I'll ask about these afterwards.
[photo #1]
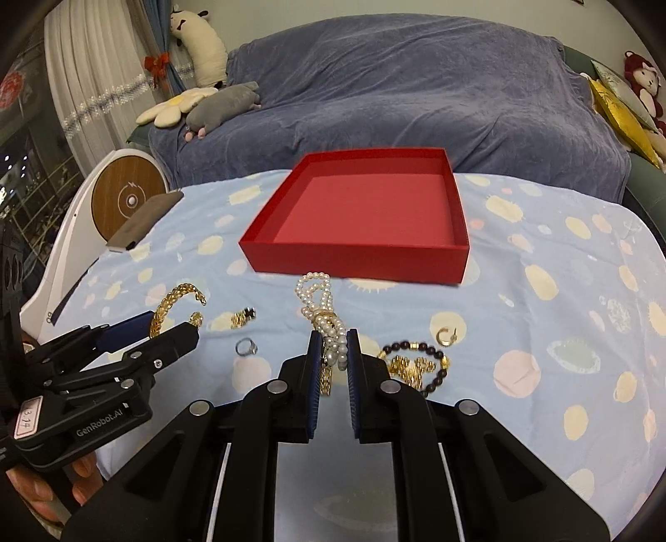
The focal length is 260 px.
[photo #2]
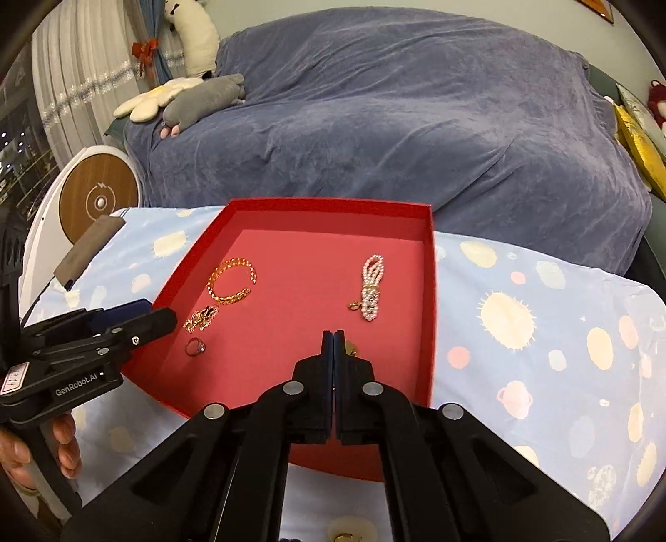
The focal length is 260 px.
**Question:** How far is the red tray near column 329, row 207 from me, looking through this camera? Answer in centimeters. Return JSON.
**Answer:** {"value_cm": 27.6}

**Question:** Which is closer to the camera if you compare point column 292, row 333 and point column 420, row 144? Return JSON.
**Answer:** {"value": "point column 292, row 333"}

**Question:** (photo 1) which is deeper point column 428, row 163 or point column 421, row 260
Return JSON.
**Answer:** {"value": "point column 428, row 163"}

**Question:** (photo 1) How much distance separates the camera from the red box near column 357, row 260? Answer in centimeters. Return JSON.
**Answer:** {"value_cm": 24.6}

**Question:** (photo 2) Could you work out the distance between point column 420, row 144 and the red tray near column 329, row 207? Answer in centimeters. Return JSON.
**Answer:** {"value_cm": 46.5}

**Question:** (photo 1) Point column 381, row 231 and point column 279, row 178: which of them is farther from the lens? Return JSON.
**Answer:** {"value": "point column 279, row 178"}

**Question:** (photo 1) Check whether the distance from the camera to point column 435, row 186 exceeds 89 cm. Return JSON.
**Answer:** {"value": false}

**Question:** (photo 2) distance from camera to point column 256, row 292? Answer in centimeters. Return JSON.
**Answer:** {"value_cm": 25.8}

